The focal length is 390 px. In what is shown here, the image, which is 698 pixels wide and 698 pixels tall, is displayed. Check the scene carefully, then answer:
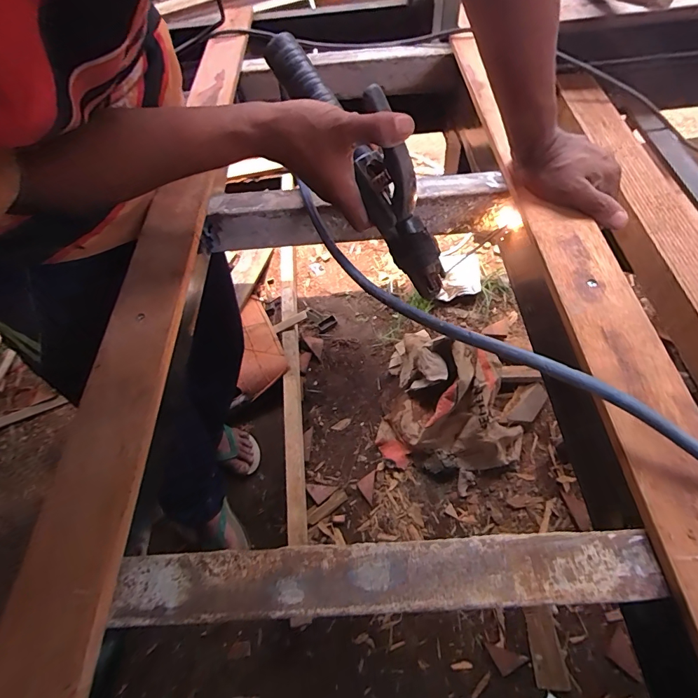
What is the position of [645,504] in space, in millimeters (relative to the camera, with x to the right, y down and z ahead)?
(193, 101, 256)

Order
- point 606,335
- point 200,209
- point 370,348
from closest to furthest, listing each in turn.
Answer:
point 606,335 → point 200,209 → point 370,348

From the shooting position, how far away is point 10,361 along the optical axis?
116.5cm

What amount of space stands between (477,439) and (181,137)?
79.2cm

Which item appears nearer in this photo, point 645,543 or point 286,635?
point 645,543

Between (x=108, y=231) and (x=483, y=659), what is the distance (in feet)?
3.232

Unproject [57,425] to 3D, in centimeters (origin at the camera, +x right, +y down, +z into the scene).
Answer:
(-81.9, 21.5, 110.1)

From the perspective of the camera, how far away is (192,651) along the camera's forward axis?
2.891 feet

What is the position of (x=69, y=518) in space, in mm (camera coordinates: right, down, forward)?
(-192, 116, 270)

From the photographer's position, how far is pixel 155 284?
38.1 centimetres

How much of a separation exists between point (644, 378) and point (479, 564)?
0.626 ft

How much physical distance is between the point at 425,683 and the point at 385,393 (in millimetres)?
616

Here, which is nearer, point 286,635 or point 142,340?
point 142,340

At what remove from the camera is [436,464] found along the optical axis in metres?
0.929

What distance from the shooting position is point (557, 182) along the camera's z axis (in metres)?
0.394

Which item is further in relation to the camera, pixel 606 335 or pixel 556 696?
pixel 556 696

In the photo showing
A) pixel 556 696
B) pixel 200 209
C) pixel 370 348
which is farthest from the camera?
pixel 370 348

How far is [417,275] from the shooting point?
0.398m

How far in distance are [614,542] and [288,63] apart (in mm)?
463

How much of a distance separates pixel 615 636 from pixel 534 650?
0.159 metres

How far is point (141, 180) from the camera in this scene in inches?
14.11

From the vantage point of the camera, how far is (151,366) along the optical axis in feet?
1.077

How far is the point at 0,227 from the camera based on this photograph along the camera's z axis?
0.378 meters
